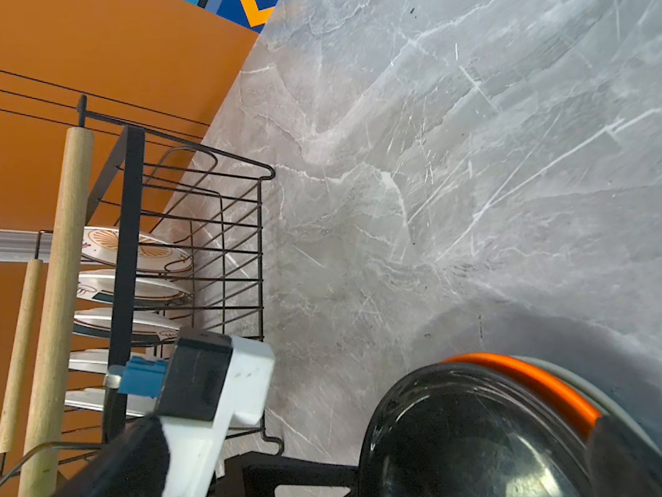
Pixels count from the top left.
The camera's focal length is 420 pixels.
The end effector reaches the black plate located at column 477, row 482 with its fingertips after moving 1.9in to the right, 4.7in down and 2.4in forward.
